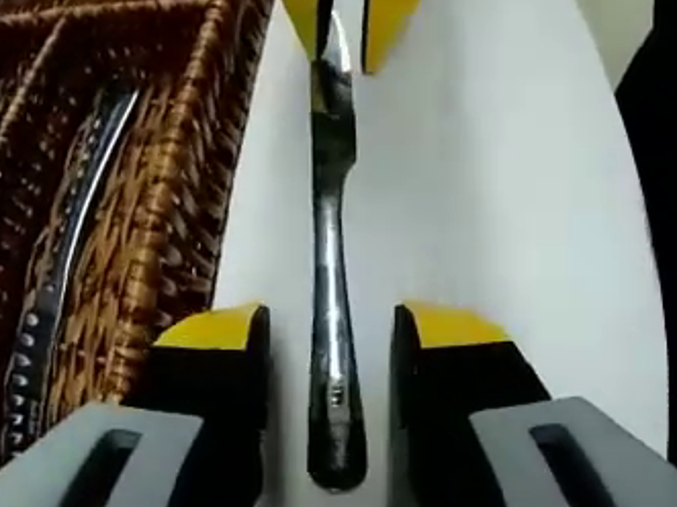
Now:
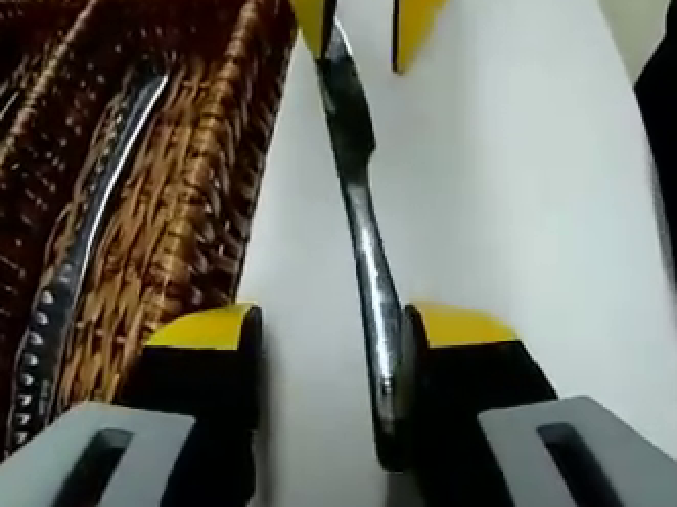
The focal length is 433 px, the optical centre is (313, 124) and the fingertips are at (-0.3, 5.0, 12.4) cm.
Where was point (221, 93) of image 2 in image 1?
[181, 116]
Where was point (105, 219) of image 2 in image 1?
[81, 242]
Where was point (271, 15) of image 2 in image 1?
[232, 32]
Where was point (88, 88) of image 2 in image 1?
[60, 112]
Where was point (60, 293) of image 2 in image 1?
[43, 315]
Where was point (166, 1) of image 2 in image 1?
[131, 20]
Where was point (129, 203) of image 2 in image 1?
[103, 225]
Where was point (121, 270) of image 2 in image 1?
[98, 292]
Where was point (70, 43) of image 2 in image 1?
[38, 69]
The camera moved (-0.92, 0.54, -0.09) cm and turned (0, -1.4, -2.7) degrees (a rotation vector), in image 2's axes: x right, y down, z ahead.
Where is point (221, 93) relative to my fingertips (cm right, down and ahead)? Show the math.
Same point in image 1: (181, 116)
Lens distortion: too large to triangulate
Depth ~ 13.3 cm
Right of the camera = (x - centre x) * depth / focal length = (221 - 313) * 13.3 / 433 = -2.8 cm
Down from the camera = (y - centre y) * depth / focal length = (93 - 124) * 13.3 / 433 = -1.0 cm
Offset = (right, down, depth) - fingertips = (-2.8, -1.0, 13.3) - (-0.3, 5.0, 12.4) = (-2.5, -6.0, 0.9) cm
Between the fingers? no
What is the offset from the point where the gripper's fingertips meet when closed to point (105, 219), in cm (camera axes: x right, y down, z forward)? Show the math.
Same point in image 1: (81, 242)
Lens distortion: too large to triangulate
Depth ~ 15.9 cm
Right of the camera ~ -8.5 cm
Down from the camera ~ 3.9 cm
Offset = (right, down, depth) - fingertips = (-8.5, 3.9, 15.9) - (-0.3, 5.0, 12.4) = (-8.2, -1.1, 3.5) cm
Between the fingers? no
